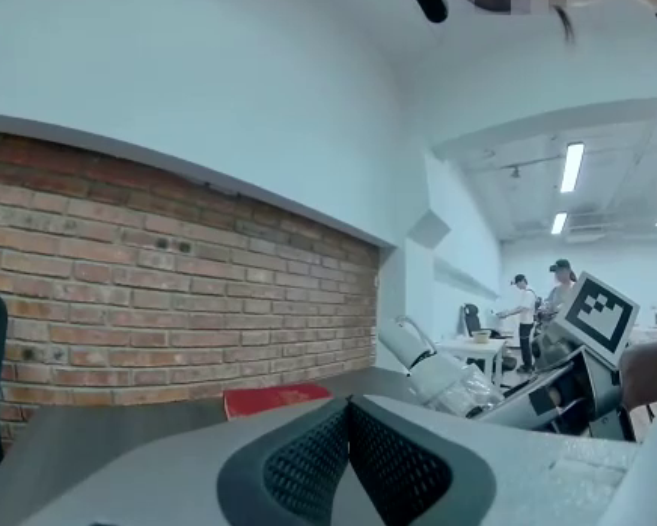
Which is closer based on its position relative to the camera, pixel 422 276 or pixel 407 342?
pixel 407 342

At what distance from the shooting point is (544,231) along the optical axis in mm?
3742

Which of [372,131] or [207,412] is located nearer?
[207,412]

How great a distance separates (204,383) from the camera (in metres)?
0.673

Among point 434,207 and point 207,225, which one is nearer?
point 207,225

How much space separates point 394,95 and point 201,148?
1670mm

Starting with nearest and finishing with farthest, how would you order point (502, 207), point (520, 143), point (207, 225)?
1. point (207, 225)
2. point (520, 143)
3. point (502, 207)

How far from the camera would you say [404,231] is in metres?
1.315

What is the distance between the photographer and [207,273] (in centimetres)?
74.4

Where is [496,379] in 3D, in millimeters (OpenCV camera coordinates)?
(1690, 1166, 1767)

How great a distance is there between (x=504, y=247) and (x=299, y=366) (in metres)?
5.565

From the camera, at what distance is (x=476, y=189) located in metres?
3.225

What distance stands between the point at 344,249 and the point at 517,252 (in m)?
5.188

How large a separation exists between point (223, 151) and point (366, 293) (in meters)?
1.010

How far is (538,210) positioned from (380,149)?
4.224m

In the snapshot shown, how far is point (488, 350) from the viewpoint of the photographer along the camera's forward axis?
4.549 ft

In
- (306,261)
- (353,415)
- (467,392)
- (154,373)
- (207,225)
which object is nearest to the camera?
(353,415)

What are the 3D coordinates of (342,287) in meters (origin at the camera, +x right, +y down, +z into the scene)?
(0.074, 0.126, 1.179)

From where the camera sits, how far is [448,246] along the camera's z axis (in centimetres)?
199.4

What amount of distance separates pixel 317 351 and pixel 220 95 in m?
1.107

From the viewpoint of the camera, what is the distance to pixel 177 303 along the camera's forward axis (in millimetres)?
662

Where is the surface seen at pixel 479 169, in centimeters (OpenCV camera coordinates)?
(214.3, -139.3, 276.2)

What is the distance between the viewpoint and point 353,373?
0.921 meters
